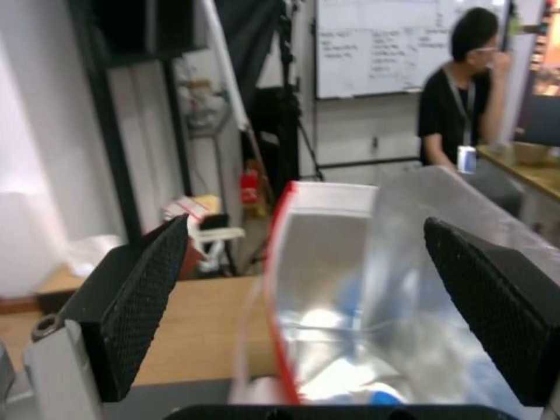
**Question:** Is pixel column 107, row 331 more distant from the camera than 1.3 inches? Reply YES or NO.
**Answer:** YES

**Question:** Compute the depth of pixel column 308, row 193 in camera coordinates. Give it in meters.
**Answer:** 0.353 meters

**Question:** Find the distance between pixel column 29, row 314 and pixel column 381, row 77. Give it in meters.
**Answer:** 2.374 meters

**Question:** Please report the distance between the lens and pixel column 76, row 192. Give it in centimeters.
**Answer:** 72.8 centimeters

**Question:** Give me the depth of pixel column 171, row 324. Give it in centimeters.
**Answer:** 62.8 centimeters

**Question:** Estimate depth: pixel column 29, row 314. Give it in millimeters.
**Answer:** 684 millimeters

